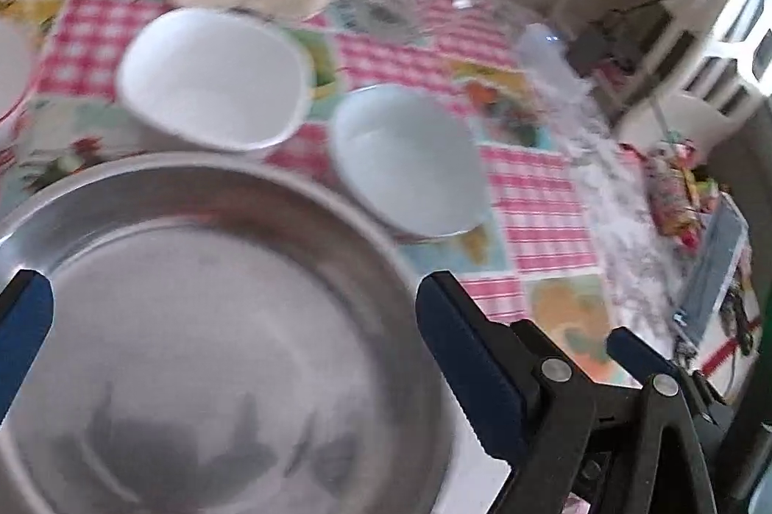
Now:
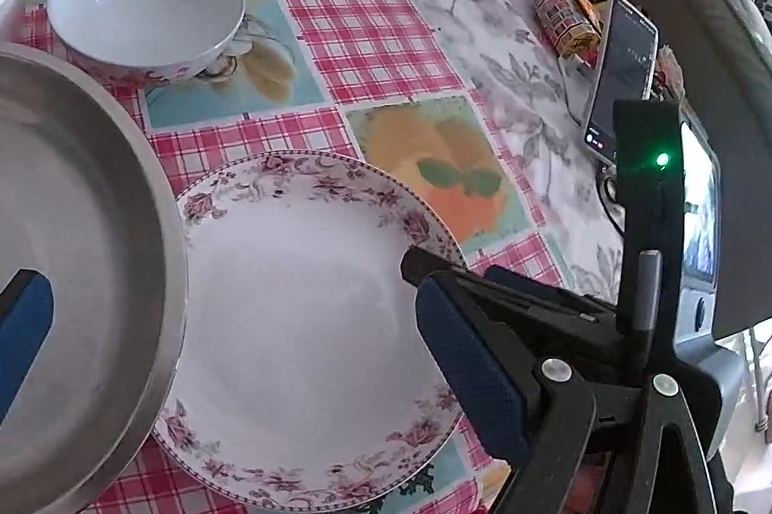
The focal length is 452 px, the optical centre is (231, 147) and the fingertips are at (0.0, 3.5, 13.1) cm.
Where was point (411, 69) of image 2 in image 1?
[568, 245]
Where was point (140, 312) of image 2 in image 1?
[410, 473]
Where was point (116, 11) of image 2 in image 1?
[375, 157]
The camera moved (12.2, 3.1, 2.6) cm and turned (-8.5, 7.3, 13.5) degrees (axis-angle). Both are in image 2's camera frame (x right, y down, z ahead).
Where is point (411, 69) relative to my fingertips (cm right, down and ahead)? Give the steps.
In image 1: (568, 245)
Lens distortion: too large to triangulate
Depth: about 32.5 cm
Right of the camera: about 13.9 cm
Down from the camera: about -6.0 cm
From the fingertips = (right, down, depth) - fingertips = (13.9, -6.0, 32.5) - (0.0, 3.5, 13.1) = (13.9, -9.5, 19.4) cm
Between the fingers? no
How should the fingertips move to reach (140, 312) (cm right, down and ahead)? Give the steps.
In image 1: (410, 473)
Lens distortion: too large to triangulate
Depth: about 16.9 cm
Right of the camera: about -3.6 cm
Down from the camera: about 6.5 cm
From the fingertips = (right, down, depth) - fingertips = (-3.6, 6.5, 16.9) - (0.0, 3.5, 13.1) = (-3.6, 3.0, 3.8) cm
Between the fingers? no
